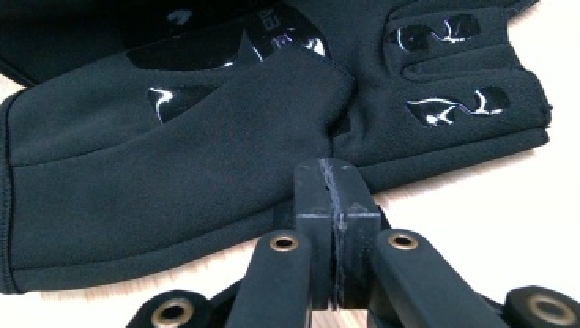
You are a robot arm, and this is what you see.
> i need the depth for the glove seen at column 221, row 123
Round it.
5in
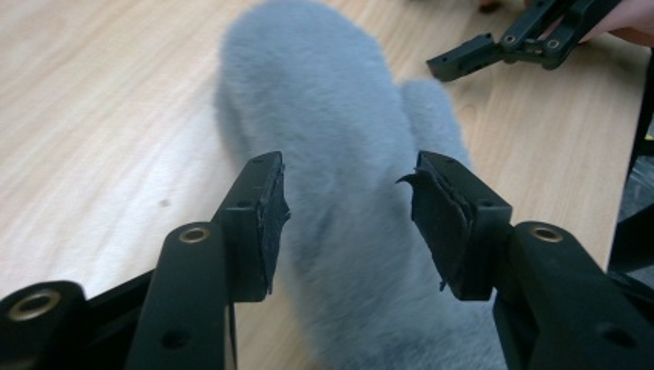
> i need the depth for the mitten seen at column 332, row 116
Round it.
7in
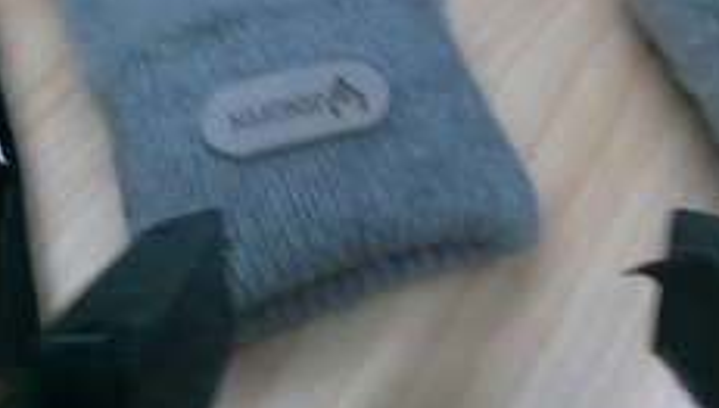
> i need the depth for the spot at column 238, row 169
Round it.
6in
